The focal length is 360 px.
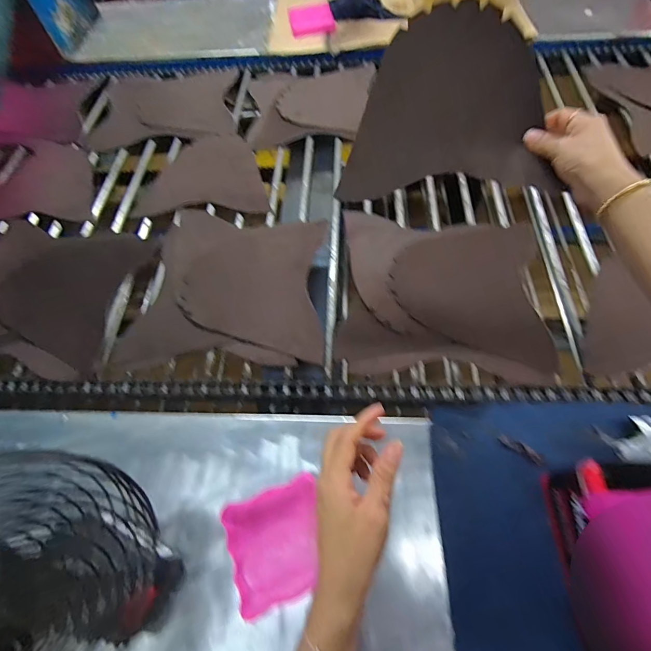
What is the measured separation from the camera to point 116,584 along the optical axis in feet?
0.979

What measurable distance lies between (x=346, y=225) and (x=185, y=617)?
1.844 ft

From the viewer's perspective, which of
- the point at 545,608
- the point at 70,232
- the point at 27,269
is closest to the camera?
the point at 545,608

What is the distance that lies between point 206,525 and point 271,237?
0.430m

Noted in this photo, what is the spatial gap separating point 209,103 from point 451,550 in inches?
37.34

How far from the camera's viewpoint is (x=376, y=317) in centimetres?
52.6

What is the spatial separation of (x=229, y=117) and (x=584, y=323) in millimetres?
777

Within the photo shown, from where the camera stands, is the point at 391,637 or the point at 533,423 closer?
the point at 391,637

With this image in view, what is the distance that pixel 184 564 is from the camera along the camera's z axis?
38.3cm

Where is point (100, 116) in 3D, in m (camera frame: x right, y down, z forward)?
(-0.506, -0.473, 0.818)

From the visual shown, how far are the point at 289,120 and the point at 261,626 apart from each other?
0.838 metres

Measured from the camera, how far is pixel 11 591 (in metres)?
0.226

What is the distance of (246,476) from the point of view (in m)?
0.429

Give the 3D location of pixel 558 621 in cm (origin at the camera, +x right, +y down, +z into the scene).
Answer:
(21.4, 27.2, 33.3)

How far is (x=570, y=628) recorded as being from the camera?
32.8 cm

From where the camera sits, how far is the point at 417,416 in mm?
459

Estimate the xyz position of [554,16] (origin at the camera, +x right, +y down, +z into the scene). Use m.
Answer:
(0.628, -0.848, 0.995)

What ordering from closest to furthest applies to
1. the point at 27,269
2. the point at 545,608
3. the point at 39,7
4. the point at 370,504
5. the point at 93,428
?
the point at 370,504, the point at 545,608, the point at 93,428, the point at 27,269, the point at 39,7

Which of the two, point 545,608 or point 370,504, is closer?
point 370,504

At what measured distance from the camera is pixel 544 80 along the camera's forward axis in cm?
81.7

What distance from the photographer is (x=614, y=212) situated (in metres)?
0.345

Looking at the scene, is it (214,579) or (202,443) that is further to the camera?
(202,443)

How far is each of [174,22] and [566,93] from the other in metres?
0.995
